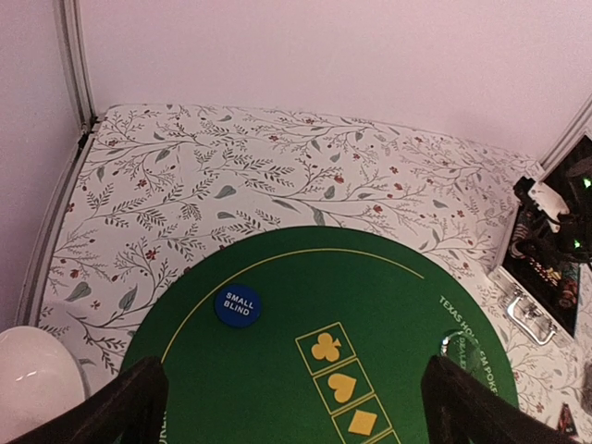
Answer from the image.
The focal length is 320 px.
Estimate how far from the lens pixel (88,393) is. [mm] A rough figure will do. Number only.

187

Between pixel (309,16) and pixel (299,377), which is nearer the lens?

pixel (299,377)

Estimate the distance between the camera and pixel (544,204). [mm] A rough figure will do. Number only.

359

Figure out whether pixel (356,425) or pixel (166,31) is nearer the camera.

pixel (356,425)

what depth is pixel (301,364) at
[mm] A rough figure will do. Number only.

297

In the actual world, pixel (301,364) is how far from pixel (88,393)? [mm] A rough figure will do. Number only.

203

